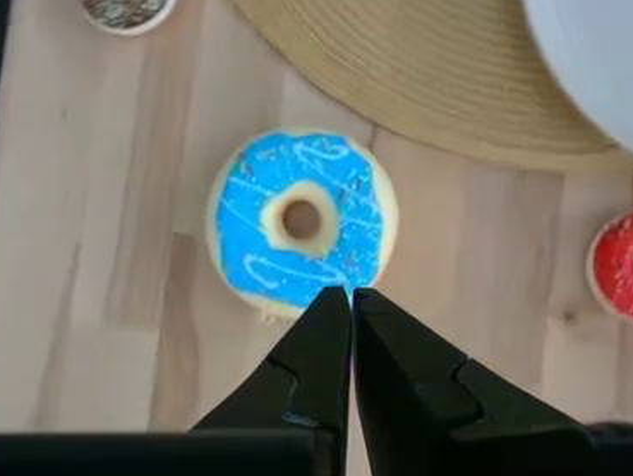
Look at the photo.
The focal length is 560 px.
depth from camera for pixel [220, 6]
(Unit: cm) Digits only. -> 26
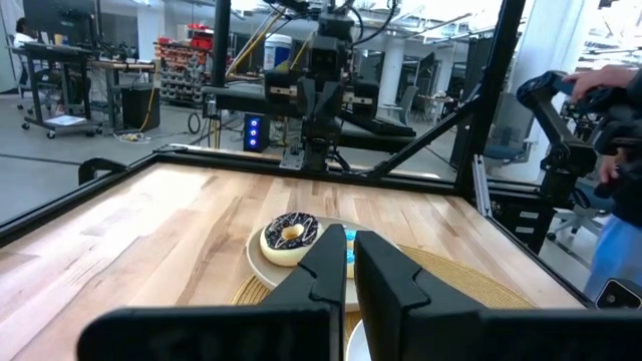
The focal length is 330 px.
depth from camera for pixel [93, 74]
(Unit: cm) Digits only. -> 387
